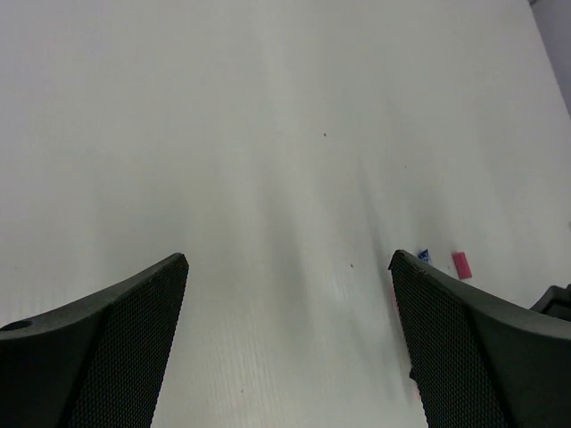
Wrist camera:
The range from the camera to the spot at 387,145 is four hundred three millimetres.
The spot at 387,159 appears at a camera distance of three hundred ninety-seven millimetres.
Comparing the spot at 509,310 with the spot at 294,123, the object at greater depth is the spot at 294,123.
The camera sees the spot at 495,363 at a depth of seventy-two millimetres.
